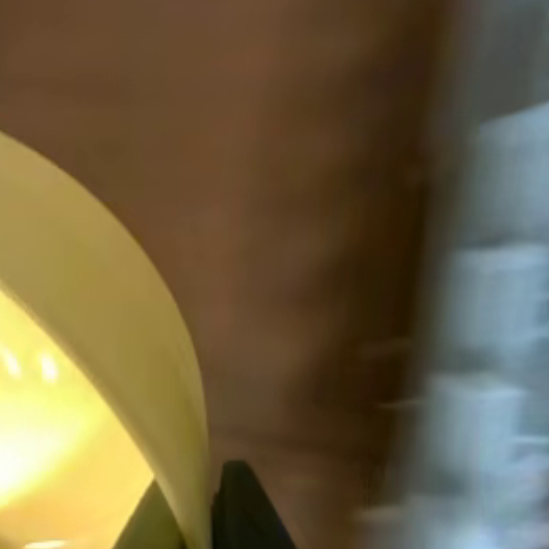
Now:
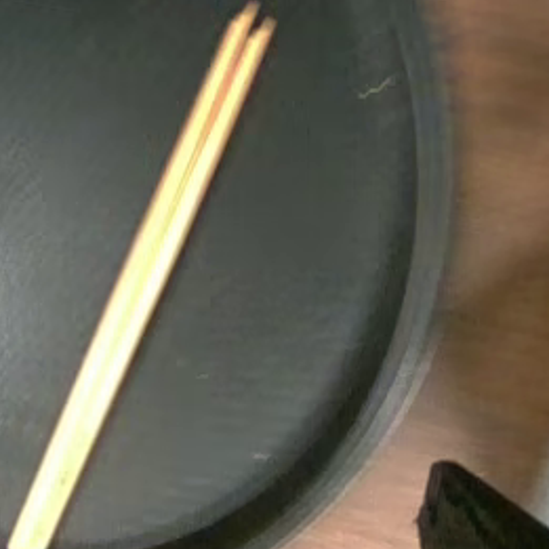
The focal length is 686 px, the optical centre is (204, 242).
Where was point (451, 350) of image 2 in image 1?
out of view
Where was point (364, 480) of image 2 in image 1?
out of view
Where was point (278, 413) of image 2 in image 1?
out of view
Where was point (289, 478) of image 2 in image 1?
out of view
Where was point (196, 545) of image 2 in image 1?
out of view
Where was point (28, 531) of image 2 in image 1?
out of view
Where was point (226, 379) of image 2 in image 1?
out of view
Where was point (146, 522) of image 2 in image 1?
out of view
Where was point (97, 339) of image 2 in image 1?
out of view
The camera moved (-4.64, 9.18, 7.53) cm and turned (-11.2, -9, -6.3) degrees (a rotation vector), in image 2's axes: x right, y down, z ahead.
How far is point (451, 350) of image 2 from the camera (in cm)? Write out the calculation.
Match in image 1: out of view, so can't triangulate
Depth by eye ≈ 24.1 cm
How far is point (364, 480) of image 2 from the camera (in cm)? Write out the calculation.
Match in image 1: out of view, so can't triangulate
Depth by eye ≈ 25.9 cm
